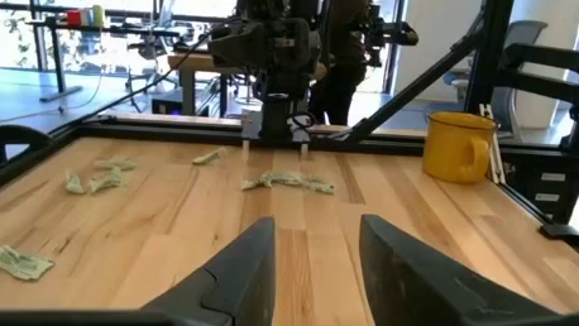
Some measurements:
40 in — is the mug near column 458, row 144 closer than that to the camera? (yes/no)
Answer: yes
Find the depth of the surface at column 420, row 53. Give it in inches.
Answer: 157.8 in
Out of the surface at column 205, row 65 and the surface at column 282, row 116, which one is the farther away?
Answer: the surface at column 205, row 65
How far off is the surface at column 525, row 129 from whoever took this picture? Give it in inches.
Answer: 149.8 in
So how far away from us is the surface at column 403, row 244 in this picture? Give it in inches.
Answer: 3.4 in
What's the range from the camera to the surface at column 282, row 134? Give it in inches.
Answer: 29.7 in
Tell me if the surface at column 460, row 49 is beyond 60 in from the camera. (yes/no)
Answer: no
